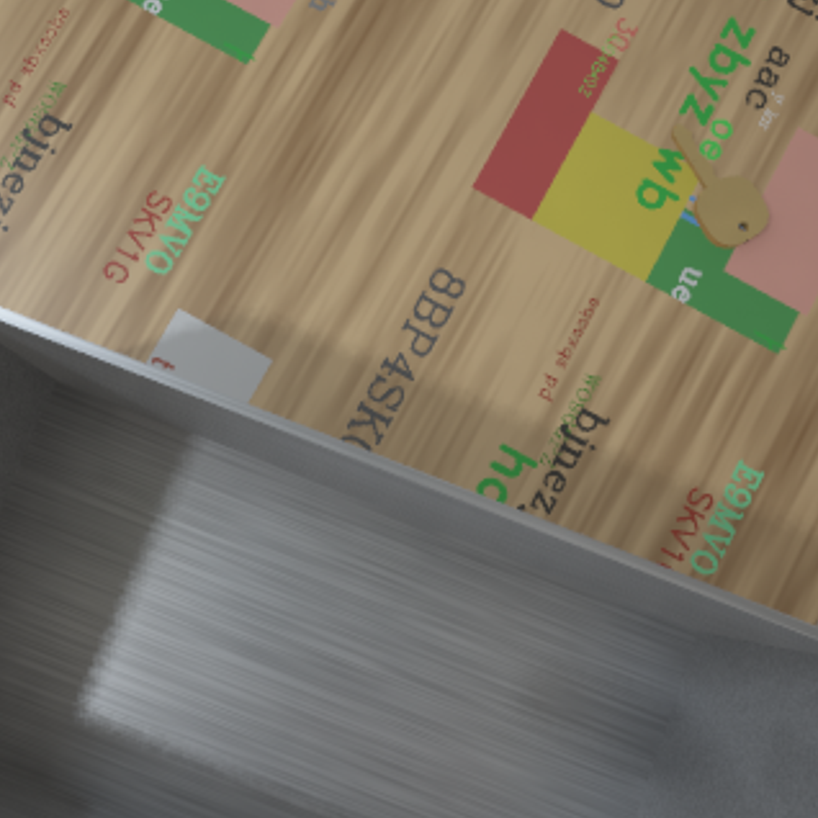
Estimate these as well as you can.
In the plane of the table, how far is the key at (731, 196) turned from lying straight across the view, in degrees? 59
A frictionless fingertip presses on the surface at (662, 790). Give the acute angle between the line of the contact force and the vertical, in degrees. 90
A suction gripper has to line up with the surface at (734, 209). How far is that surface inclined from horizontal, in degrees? 1
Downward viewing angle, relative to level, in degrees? 79
